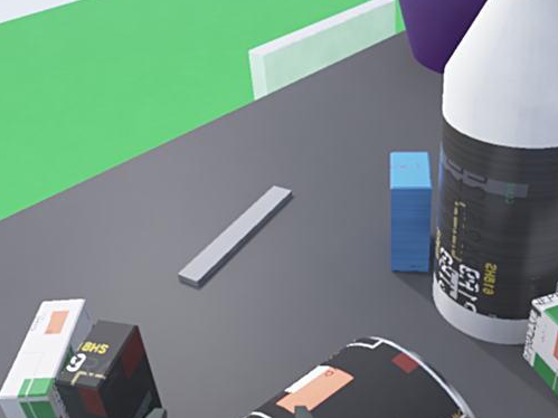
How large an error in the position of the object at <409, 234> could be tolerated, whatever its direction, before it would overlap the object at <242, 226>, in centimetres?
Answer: ~7 cm.
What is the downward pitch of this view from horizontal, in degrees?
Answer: ~35 deg.
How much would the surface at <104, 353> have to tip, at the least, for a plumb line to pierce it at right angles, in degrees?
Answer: ~0 deg.
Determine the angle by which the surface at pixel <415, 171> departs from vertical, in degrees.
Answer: ~90 deg.
